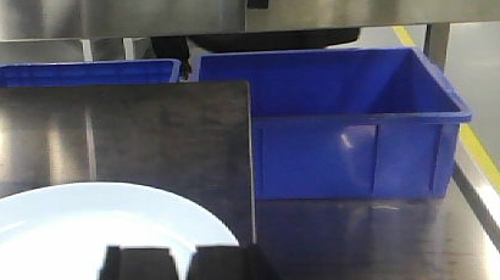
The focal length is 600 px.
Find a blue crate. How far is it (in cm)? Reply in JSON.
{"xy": [354, 123], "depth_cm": 102.2}
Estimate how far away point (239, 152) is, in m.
0.430
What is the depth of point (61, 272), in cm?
32.6
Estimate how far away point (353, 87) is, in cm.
117.6
